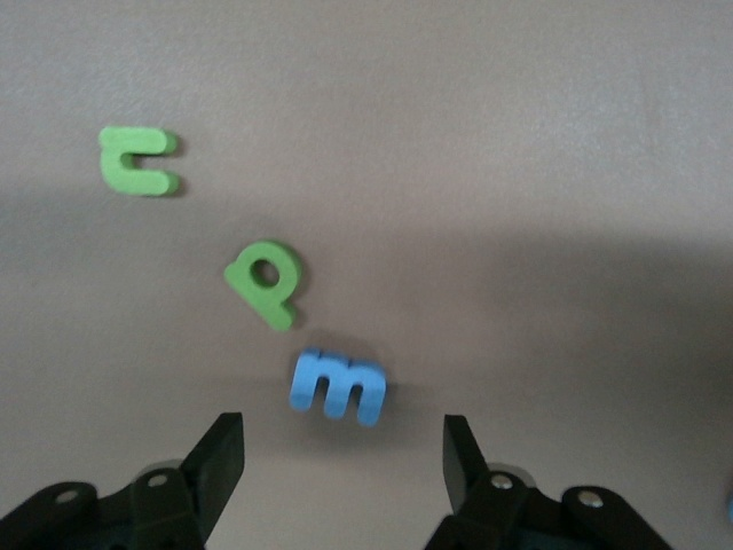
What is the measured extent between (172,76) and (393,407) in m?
0.151

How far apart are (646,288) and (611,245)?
23mm

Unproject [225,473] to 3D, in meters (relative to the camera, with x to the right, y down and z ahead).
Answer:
(-0.045, 0.060, 0.137)

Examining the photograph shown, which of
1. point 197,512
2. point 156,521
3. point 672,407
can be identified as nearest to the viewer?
point 156,521

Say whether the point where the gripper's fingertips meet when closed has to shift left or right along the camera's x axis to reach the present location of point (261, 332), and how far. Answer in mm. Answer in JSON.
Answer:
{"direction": "left", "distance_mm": 33}

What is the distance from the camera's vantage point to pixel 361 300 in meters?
0.174

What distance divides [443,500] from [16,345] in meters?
0.189

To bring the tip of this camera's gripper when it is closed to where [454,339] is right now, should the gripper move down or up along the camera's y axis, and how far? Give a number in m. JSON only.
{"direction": "up", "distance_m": 0.038}

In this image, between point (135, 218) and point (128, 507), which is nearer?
point (128, 507)

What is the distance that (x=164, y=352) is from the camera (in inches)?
7.04

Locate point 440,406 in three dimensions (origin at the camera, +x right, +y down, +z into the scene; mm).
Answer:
(29, 52, 183)

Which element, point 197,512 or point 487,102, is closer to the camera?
point 197,512

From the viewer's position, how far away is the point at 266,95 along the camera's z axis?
15.7cm

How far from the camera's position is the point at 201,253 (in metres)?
0.170

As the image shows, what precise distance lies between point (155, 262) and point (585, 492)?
0.160 meters

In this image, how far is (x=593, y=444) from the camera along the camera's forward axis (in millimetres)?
186

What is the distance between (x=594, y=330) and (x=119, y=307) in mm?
189

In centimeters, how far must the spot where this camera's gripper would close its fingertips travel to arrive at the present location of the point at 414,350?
4.6

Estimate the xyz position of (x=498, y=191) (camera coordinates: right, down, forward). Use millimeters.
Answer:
(48, -33, 164)

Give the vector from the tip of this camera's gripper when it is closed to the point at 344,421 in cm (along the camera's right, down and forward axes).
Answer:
(0.0, -0.3, 2.1)

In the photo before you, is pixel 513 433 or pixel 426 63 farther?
pixel 513 433

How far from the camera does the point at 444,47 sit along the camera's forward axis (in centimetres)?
15.3

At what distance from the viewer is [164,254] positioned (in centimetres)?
17.0

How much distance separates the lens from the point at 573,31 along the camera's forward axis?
15.2 centimetres

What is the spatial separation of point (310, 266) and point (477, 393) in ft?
0.279

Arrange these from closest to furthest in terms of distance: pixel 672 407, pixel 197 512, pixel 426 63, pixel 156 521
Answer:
1. pixel 156 521
2. pixel 197 512
3. pixel 426 63
4. pixel 672 407

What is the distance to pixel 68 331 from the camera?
17.7cm
